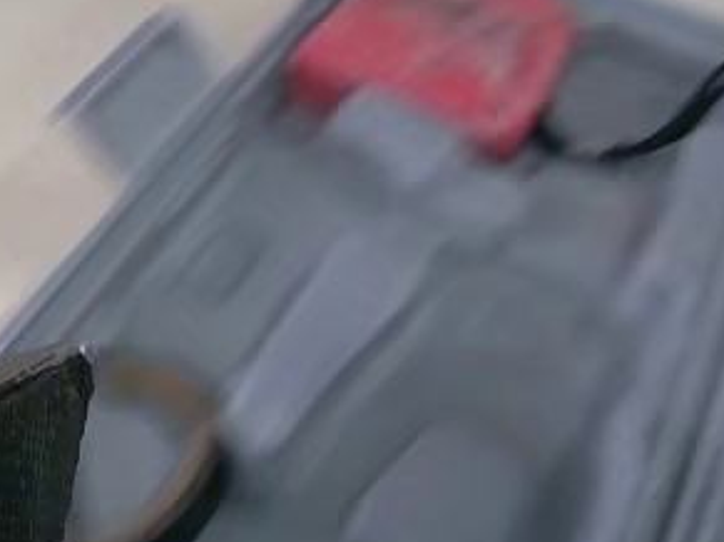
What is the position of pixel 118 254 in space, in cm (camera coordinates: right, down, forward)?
(-5.0, -0.3, 20.1)

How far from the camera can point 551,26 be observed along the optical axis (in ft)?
0.795

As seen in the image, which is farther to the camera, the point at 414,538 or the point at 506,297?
the point at 506,297

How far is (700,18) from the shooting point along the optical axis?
24.7 cm

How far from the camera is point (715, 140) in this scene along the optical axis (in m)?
0.231

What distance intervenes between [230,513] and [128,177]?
0.077 meters

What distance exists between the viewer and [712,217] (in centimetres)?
21.6

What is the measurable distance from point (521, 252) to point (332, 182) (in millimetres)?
45

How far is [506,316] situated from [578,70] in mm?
84

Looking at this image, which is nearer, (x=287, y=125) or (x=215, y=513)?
(x=215, y=513)

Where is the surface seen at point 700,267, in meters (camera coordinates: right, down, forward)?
(0.071, -0.001, 0.208)

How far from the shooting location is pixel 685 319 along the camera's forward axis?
200 mm

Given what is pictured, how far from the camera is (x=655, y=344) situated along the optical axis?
7.80 inches

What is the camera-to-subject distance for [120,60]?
209 millimetres

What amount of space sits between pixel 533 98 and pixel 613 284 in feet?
0.160

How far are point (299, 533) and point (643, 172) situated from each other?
0.391ft

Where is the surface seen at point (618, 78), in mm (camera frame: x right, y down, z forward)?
(66, -49, 254)

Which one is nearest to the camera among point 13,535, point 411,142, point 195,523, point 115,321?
point 13,535

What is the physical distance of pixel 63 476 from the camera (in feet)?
0.308

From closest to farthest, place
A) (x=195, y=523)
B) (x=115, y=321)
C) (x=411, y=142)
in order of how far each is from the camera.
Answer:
1. (x=195, y=523)
2. (x=115, y=321)
3. (x=411, y=142)

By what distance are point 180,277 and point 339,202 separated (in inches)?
1.56

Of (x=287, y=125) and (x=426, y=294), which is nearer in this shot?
(x=426, y=294)

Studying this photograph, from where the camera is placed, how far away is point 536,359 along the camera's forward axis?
19.9 cm
